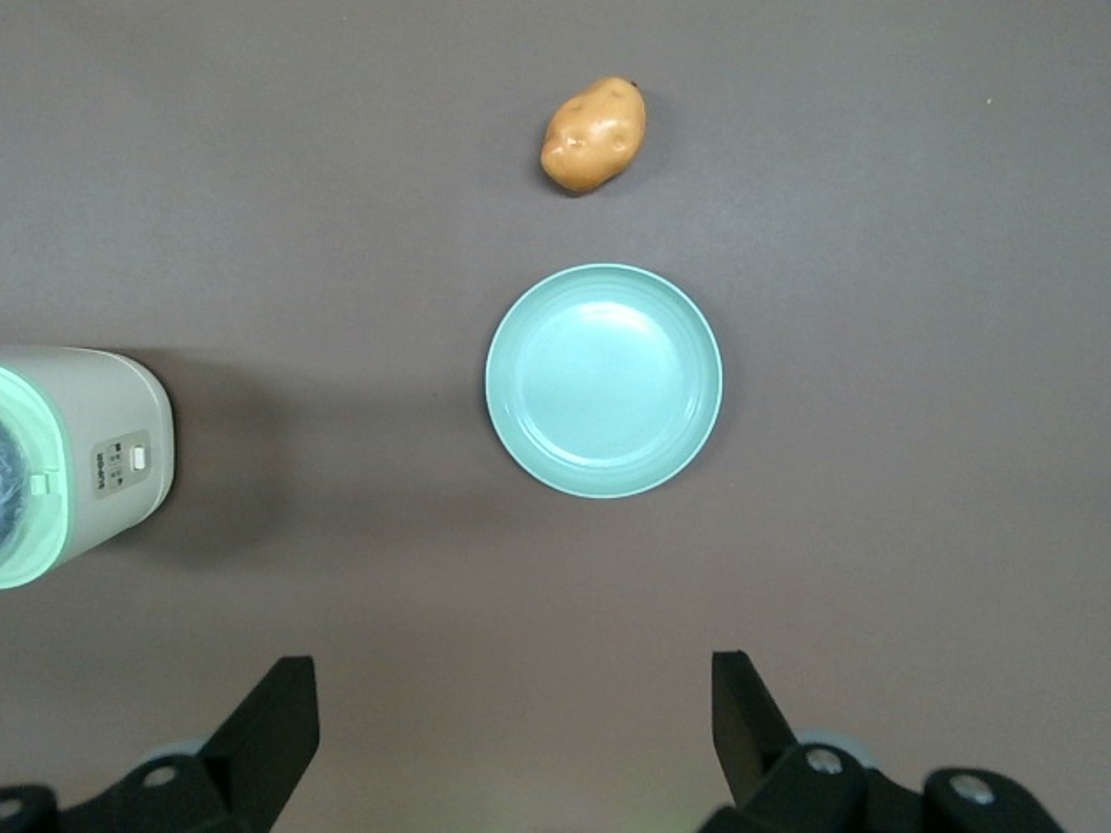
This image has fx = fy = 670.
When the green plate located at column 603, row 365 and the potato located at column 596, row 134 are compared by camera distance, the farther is the green plate.
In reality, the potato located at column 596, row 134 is 8.9 cm wide.
